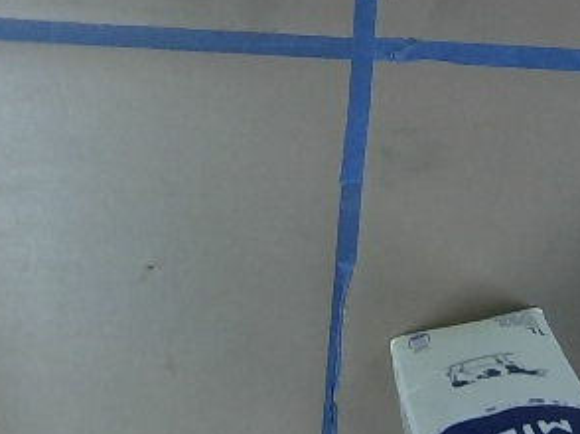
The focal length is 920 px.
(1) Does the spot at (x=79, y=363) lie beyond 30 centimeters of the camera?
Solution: Yes
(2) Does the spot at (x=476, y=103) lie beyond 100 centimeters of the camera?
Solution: No
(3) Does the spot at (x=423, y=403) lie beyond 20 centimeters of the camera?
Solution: Yes
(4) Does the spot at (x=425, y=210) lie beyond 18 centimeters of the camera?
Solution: Yes
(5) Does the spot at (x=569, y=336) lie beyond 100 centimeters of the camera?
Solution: No
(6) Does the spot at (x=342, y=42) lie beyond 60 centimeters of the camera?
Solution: No
